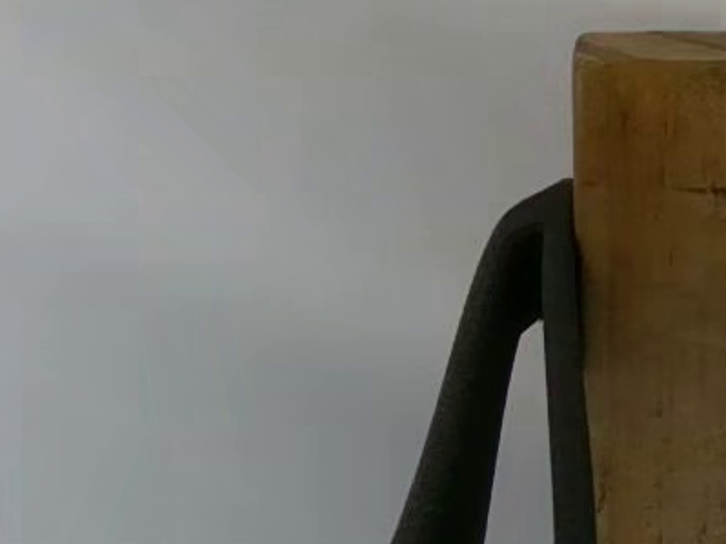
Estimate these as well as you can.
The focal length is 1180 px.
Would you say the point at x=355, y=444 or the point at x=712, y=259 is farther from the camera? the point at x=355, y=444
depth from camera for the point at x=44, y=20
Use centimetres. 17 cm
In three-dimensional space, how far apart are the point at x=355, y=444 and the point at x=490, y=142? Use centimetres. 5 cm
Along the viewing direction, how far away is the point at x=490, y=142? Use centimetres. 17 cm
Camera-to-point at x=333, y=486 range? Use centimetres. 19 cm
